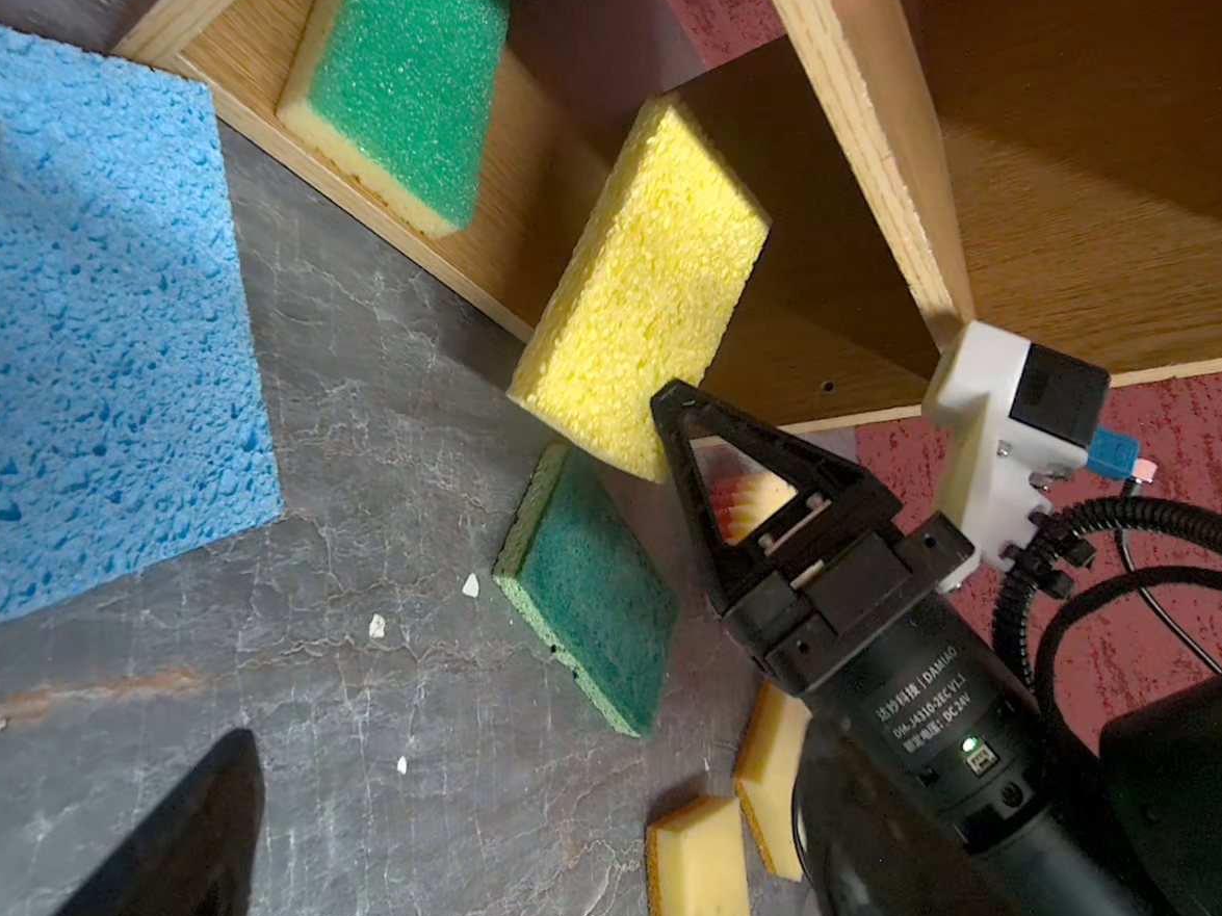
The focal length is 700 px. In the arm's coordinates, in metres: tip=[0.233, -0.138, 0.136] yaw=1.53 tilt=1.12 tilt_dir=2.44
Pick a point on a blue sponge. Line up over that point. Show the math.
Blue sponge: pixel (105, 453)
Spot straight below the gripper: (93, 705)
Error right in the picture ≈ -0.014 m
Error up in the picture ≈ 0.053 m
Picture right, in the arm's axes = (cos(yaw), sin(yaw)) = (cos(1.53), sin(1.53)) = (0.041, 0.999)
Picture up, in the arm's axes = (-sin(yaw), cos(yaw)) = (-0.999, 0.041)
Move = error right × picture right + error up × picture up = -0.014 × (0.041, 0.999) + 0.053 × (-0.999, 0.041) = (-0.054, -0.012) m
New position = tip + move = (0.233, -0.138) + (-0.054, -0.012) = (0.179, -0.150) m
Distance to move = √((-0.054)² + (-0.012)²) = 0.055 m
Already lined up (within 0.02 m)? 0.055 ≥ 0.02, so no
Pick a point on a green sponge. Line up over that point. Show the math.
Green sponge: pixel (576, 575)
Spot straight below the gripper: (93, 705)
Error right in the picture ≈ 0.180 m
Error up in the picture ≈ 0.034 m
Picture right, in the arm's axes = (cos(yaw), sin(yaw)) = (cos(1.53), sin(1.53)) = (0.041, 0.999)
Picture up, in the arm's axes = (-sin(yaw), cos(yaw)) = (-0.999, 0.041)
Move = error right × picture right + error up × picture up = 0.180 × (0.041, 0.999) + 0.034 × (-0.999, 0.041) = (-0.027, 0.181) m
New position = tip + move = (0.233, -0.138) + (-0.027, 0.181) = (0.206, 0.043) m
Distance to move = √((-0.027)² + 0.181²) = 0.183 m
Already lined up (within 0.02 m)? 0.183 ≥ 0.02, so no
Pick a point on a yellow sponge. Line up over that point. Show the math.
Yellow sponge: pixel (639, 310)
Spot straight below the gripper: (93, 705)
Error right in the picture ≈ 0.140 m
Error up in the picture ≈ 0.122 m
Picture right, in the arm's axes = (cos(yaw), sin(yaw)) = (cos(1.53), sin(1.53)) = (0.041, 0.999)
Picture up, in the arm's axes = (-sin(yaw), cos(yaw)) = (-0.999, 0.041)
Move = error right × picture right + error up × picture up = 0.140 × (0.041, 0.999) + 0.122 × (-0.999, 0.041) = (-0.116, 0.145) m
New position = tip + move = (0.233, -0.138) + (-0.116, 0.145) = (0.117, 0.007) m
Distance to move = √((-0.116)² + 0.145²) = 0.186 m
Already lined up (within 0.02 m)? 0.186 ≥ 0.02, so no
